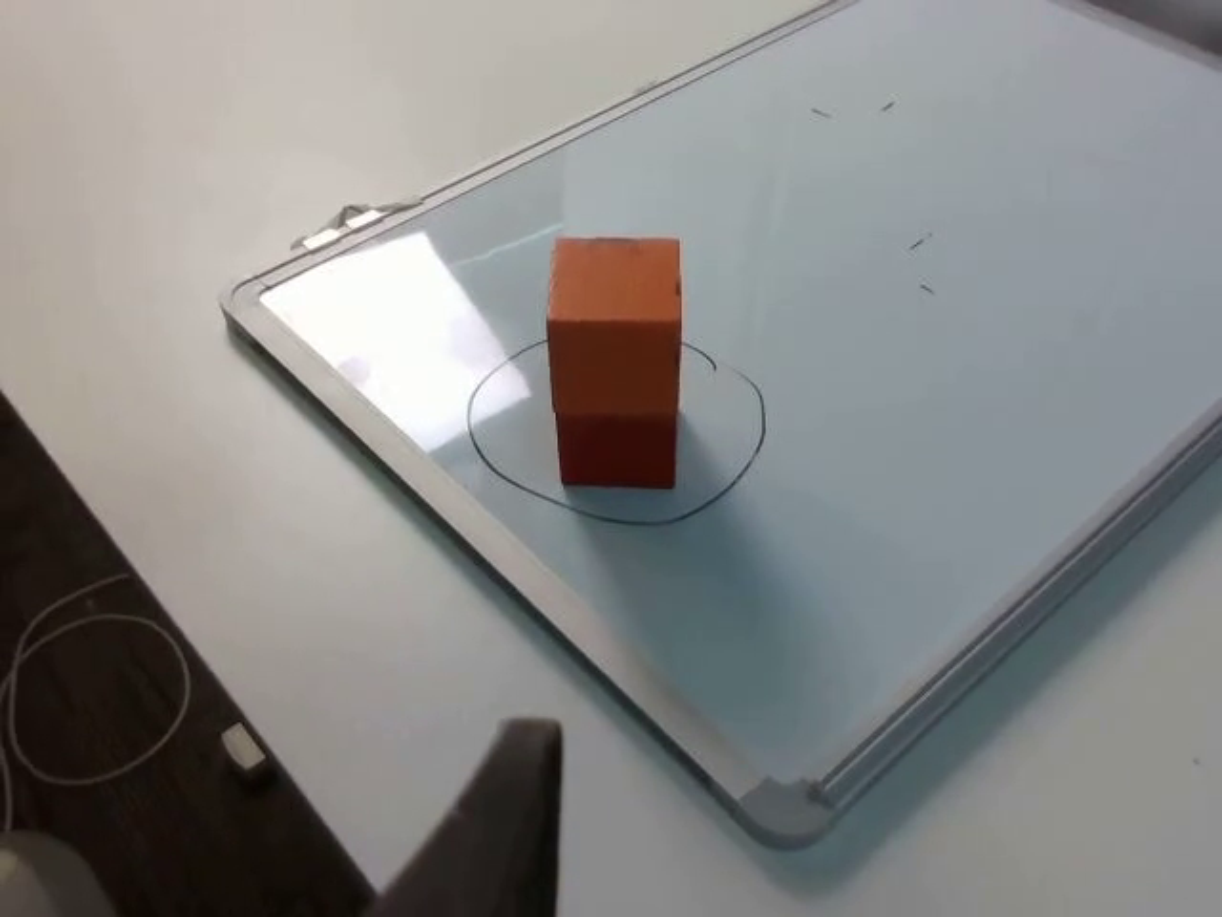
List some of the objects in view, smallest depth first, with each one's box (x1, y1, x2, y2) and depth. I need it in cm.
- orange cube: [548, 239, 682, 487]; 43.2 cm
- whiteboard: [227, 0, 1222, 842]; 60.5 cm

